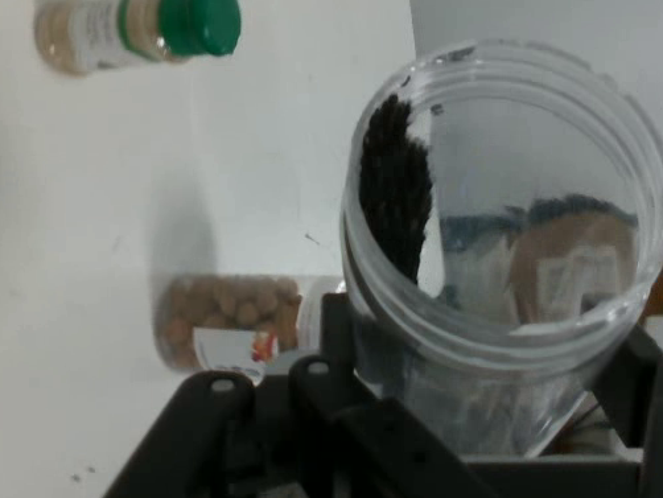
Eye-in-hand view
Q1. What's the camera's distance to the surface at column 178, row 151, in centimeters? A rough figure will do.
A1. 50 cm

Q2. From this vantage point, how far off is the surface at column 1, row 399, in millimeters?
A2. 390 mm

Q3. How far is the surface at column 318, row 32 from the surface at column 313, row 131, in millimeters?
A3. 81 mm

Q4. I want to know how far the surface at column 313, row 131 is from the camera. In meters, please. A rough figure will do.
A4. 0.64 m

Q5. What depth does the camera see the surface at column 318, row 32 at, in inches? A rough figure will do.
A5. 25 in

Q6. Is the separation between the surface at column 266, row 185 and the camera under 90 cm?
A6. Yes

